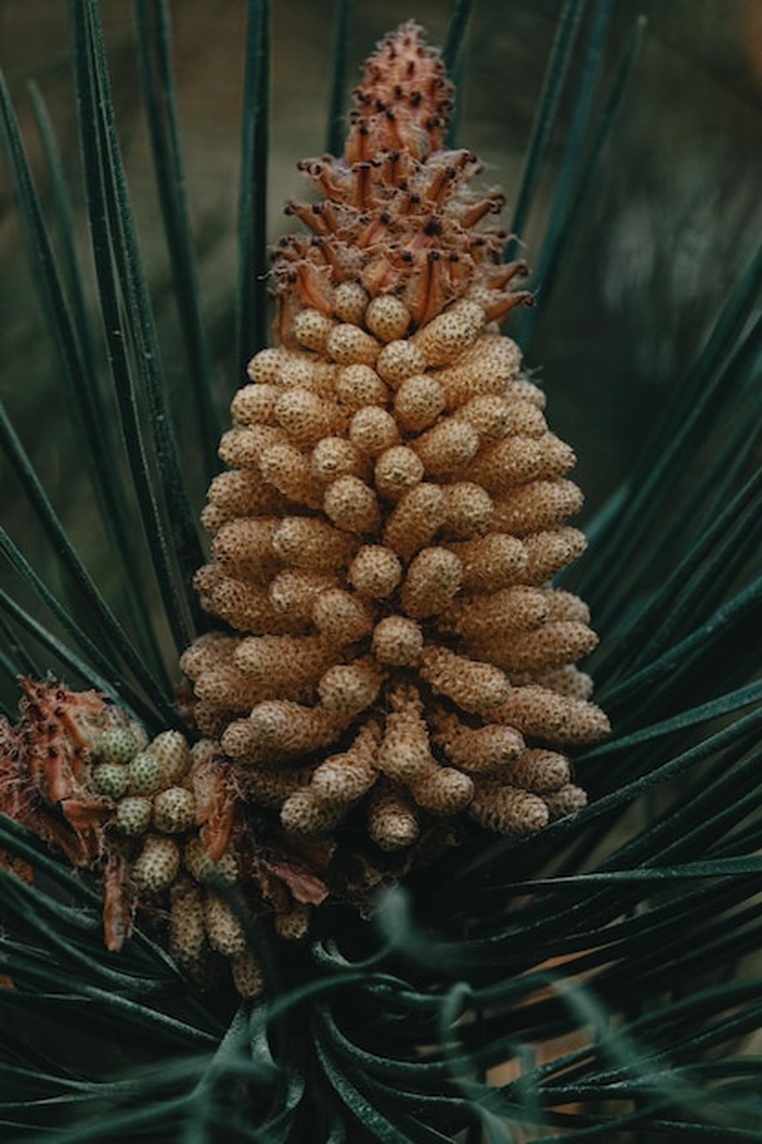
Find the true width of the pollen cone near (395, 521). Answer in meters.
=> Approx. 0.04 meters.
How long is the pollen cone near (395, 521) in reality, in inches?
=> Approx. 3 inches.
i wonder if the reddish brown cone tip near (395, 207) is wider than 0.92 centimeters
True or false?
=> True.
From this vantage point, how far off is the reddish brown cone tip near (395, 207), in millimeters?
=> Approx. 219 millimeters.
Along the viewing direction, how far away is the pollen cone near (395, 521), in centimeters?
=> Approx. 21 centimeters.
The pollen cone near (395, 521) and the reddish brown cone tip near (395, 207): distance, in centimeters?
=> Approx. 3 centimeters.
